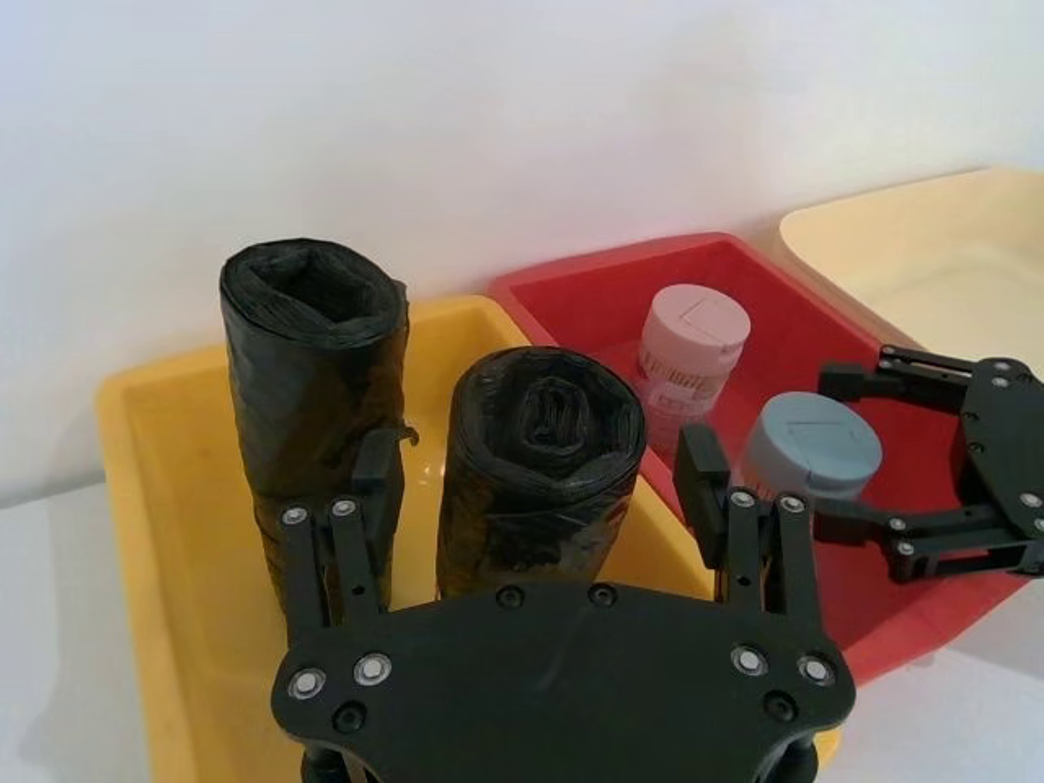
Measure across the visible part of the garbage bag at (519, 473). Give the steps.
Real size ≈ 4.0 cm
Edges: (446, 466), (633, 485)
Size in pixels = sqrt((633 - 446)^2 + (485 - 466)^2) = 188 px
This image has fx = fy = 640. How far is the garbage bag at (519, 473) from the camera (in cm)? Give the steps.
Distance = focal length * real size / size in pixels = 640 * 4.0 / 188 = 13.6 cm
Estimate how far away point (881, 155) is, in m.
0.485
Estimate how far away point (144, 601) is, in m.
0.204
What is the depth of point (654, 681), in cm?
10.0
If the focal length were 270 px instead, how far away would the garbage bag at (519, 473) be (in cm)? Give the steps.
Distance = focal length * real size / size in pixels = 270 * 4.0 / 188 = 5.7 cm
